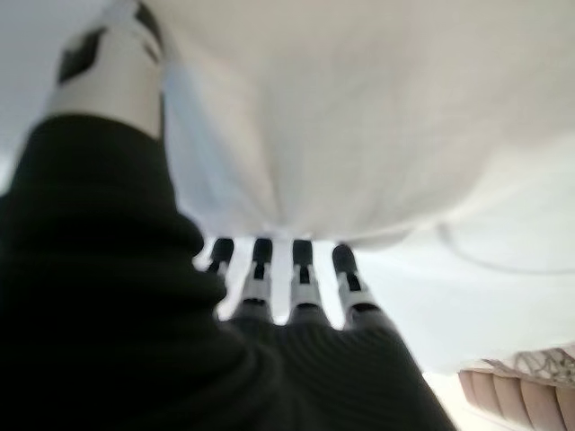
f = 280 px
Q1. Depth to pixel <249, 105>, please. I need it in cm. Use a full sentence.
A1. The distance from the camera to pixel <249, 105> is 10.8 centimetres.

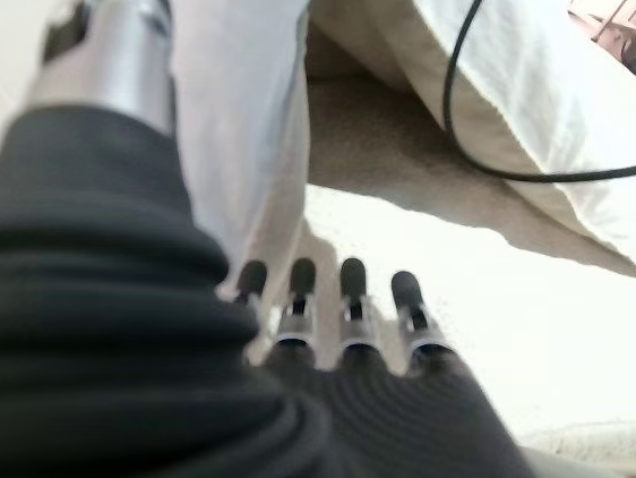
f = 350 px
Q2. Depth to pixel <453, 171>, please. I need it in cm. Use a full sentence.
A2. The distance from the camera to pixel <453, 171> is 35.1 centimetres.

